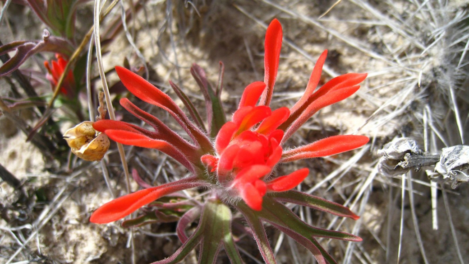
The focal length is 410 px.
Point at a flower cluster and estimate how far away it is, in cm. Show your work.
Pixel: (58, 73)
Endpoints: (52, 59), (72, 97)
Size in the image = √((72 - 52)² + (97 - 59)²) = 43 px
Physical size ≈ 1.6 cm
Distance = focal length × physical size / size in the image = 410 × 1.6 / 43 = 15.3 cm
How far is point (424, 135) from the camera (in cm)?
14.9
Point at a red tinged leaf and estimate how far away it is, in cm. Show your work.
Pixel: (138, 200)
Endpoints: (89, 219), (196, 178)
Size in the image = √((196 - 89)² + (219 - 178)²) = 115 px
Physical size ≈ 2.8 cm
Distance = focal length × physical size / size in the image = 410 × 2.8 / 115 = 10.0 cm
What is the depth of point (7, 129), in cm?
16.9
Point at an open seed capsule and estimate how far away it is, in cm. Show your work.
Pixel: (87, 142)
Endpoints: (67, 130), (105, 153)
Size in the image = √((105 - 67)² + (153 - 130)²) = 44 px
Physical size ≈ 1.4 cm
Distance = focal length × physical size / size in the image = 410 × 1.4 / 44 = 13.0 cm
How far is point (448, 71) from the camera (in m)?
0.151
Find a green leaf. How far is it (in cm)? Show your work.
Pixel: (296, 223)
Endpoints: (262, 208), (359, 241)
Size in the image = √((359 - 262)² + (241 - 208)²) = 102 px
Physical size ≈ 3.0 cm
Distance = focal length × physical size / size in the image = 410 × 3.0 / 102 = 12.1 cm
